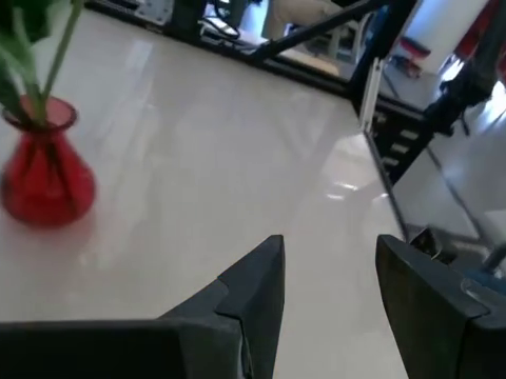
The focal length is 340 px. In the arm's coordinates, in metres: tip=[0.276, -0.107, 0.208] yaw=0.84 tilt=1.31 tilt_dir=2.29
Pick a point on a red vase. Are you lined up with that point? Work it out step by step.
Red vase: at (46, 180)
Where the gripper would land, going straight down: below the image
Gap right in the image ≈ -0.164 m
Gap up in the image ≈ 0.143 m
Image right, in the arm's axes = (cos(yaw), sin(yaw)) = (cos(0.84), sin(0.84)) = (0.667, 0.745)
Image up, in the arm's axes = (-sin(yaw), cos(yaw)) = (-0.745, 0.667)
Move = gap right * image right + gap up * image up = -0.164 * (0.667, 0.745) + 0.143 * (-0.745, 0.667) = (-0.216, -0.027) m
Target = tip + move = (0.276, -0.107) + (-0.216, -0.027) = (0.060, -0.134) m
Distance to move = sqrt((-0.216)^2 + (-0.027)^2) = 0.218 m
Lined up (within 0.02 m)? 0.218 >= 0.02, so no
